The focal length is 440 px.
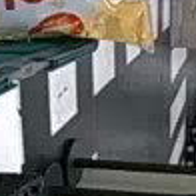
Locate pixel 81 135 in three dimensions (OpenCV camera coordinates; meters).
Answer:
(-0.099, 0.255, 3.225)

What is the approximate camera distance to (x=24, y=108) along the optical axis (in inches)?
94.19

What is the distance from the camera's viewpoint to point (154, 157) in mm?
6044

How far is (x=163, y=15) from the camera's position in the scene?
19.297ft

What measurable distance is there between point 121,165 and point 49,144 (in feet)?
1.682

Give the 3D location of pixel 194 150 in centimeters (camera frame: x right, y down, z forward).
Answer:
(215.2, 118.8, 960.4)

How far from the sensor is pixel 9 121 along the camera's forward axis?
0.667 metres

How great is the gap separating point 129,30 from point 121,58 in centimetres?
359.1

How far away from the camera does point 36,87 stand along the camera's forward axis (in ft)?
8.180

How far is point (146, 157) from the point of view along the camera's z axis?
554.1 centimetres

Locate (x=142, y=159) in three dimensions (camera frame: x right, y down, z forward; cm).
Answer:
(55.2, 72.1, 528.3)

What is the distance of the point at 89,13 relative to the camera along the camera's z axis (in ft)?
1.389

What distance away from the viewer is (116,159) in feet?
13.700

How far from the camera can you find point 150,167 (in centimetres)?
287.0
